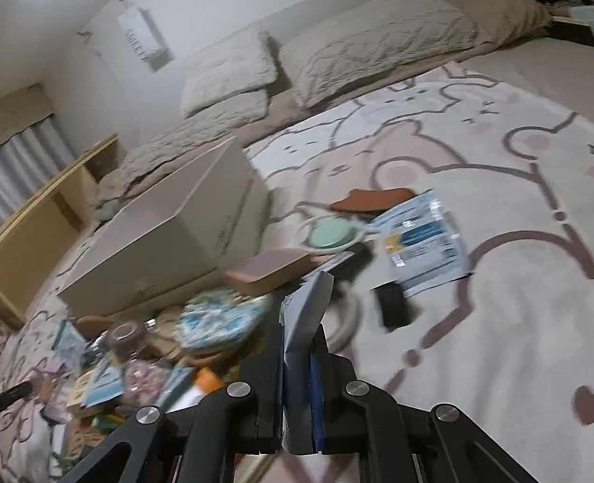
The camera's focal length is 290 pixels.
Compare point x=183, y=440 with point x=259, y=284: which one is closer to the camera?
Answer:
point x=183, y=440
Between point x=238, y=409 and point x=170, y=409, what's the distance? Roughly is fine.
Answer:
164 millimetres
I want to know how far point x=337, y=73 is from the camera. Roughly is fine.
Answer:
777 millimetres
